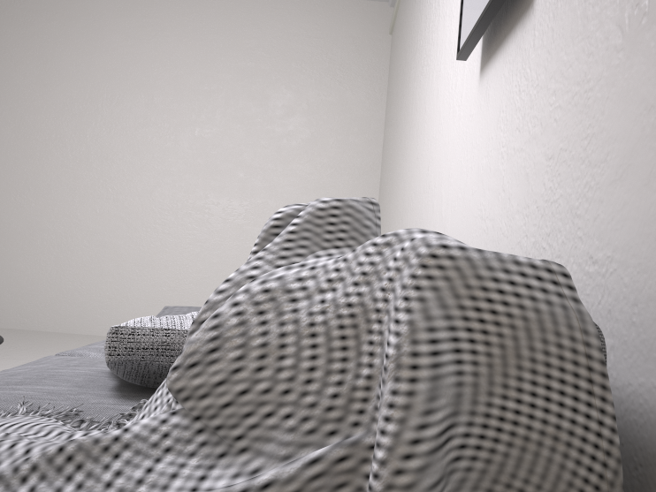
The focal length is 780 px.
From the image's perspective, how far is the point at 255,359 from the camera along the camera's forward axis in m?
0.84

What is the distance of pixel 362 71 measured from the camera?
7.07m

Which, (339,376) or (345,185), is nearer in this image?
(339,376)

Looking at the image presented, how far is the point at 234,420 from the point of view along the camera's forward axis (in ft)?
2.74

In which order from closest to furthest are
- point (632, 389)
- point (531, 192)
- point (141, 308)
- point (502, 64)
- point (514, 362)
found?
point (514, 362), point (632, 389), point (531, 192), point (502, 64), point (141, 308)

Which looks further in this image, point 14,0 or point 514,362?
point 14,0

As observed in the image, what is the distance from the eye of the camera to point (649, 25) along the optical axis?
3.17ft

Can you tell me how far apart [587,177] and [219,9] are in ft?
21.1

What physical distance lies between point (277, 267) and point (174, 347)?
589 mm

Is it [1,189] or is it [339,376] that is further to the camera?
[1,189]

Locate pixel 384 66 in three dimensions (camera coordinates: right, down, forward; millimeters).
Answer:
(508, -1625, 7068)

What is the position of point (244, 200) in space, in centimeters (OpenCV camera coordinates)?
(-75, -40, 703)

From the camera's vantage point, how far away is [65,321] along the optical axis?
7.01 meters

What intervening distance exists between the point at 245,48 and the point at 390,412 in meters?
6.71

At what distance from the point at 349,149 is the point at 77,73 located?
2539mm

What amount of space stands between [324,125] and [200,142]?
1.13 meters

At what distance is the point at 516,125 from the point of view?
65.7 inches

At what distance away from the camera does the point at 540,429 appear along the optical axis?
769 mm

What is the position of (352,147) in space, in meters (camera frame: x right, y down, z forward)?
(0.22, -0.88, 7.04)

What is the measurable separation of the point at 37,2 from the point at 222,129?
203 centimetres

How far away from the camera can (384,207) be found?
20.0ft

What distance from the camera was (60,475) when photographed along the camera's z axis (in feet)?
2.53

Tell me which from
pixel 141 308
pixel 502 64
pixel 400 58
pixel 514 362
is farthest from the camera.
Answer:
pixel 141 308
